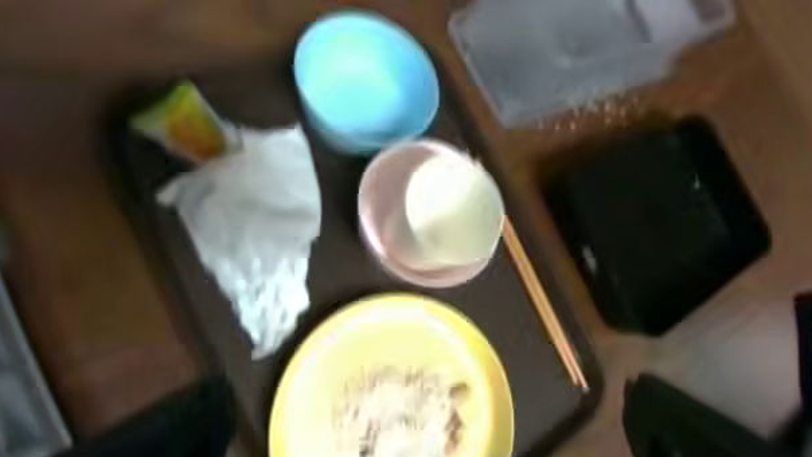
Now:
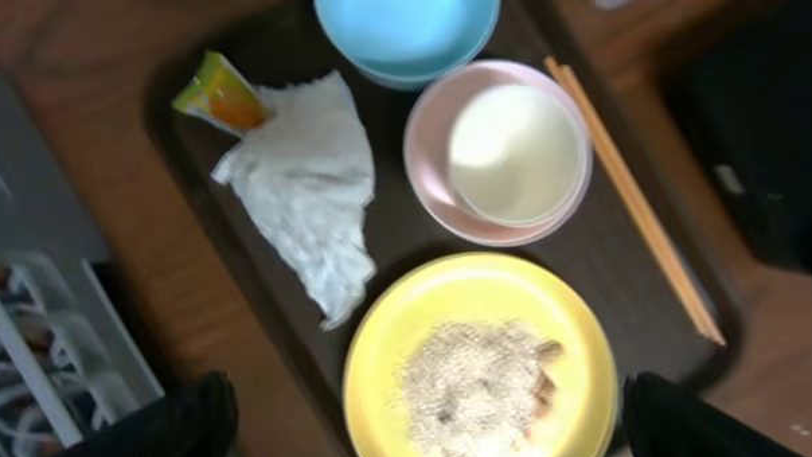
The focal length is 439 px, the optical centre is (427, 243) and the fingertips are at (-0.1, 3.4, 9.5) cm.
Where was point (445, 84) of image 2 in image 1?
[395, 150]
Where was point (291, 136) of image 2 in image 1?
[251, 170]
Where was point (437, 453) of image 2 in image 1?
out of view
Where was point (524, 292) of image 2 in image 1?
[442, 335]
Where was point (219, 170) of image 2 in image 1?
[166, 189]
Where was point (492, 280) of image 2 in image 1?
[415, 321]
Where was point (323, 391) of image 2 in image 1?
[243, 425]
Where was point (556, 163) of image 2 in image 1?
[477, 225]
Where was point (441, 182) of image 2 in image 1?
[380, 230]
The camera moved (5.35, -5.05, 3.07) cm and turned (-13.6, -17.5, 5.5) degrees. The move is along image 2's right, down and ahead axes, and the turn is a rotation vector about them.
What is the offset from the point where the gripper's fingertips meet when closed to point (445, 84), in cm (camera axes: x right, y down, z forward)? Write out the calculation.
Same point in image 1: (395, 150)
Lens distortion: small
Corrected for the turn = (395, 150) rotated by (13.6, 17.5, -5.5) degrees = (519, 26)
Shift in x = 519 - 445 = 74 px
Pixels from centre = 519 - 427 = 92 px
Depth = (focal length × move right - pixels from centre × move ahead) / shift = (439 × 5.35 - 92 × 3.07) / 74 = (2348.65 - 282.44) / 74 = 2066.21 / 74 = 27.9 cm
Right of the camera = (x - centre x) × depth / focal length = (445 - 427) × 27.9 / 439 = 1.1 cm
Down from the camera = (y - centre y) × depth / focal length = (84 - 243) × 27.9 / 439 = -10.1 cm
From the fingertips = (right, down, depth) - fingertips = (1.1, -10.1, 27.9) - (-0.1, 3.4, 9.5) = (1.2, -13.5, 18.4) cm
Between the fingers? no
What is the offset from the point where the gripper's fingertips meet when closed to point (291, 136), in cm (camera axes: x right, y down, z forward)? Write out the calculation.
Same point in image 1: (251, 170)
Lens distortion: small
Corrected for the turn = (251, 170) rotated by (13.6, 17.5, -5.5) degrees = (377, 77)
Shift in x = 377 - 291 = 86 px
Pixels from centre = 377 - 427 = -50 px
Depth = (focal length × move right - pixels from centre × move ahead) / shift = (439 × 5.35 - (-50) × 3.07) / 86 = (2348.65 - (-153.5)) / 86 = 2502.15 / 86 = 29.1 cm
Right of the camera = (x - centre x) × depth / focal length = (291 - 427) × 29.1 / 439 = -9.0 cm
Down from the camera = (y - centre y) × depth / focal length = (136 - 243) × 29.1 / 439 = -7.1 cm
From the fingertips = (right, down, depth) - fingertips = (-9.0, -7.1, 29.1) - (-0.1, 3.4, 9.5) = (-8.9, -10.5, 19.6) cm
Between the fingers? no
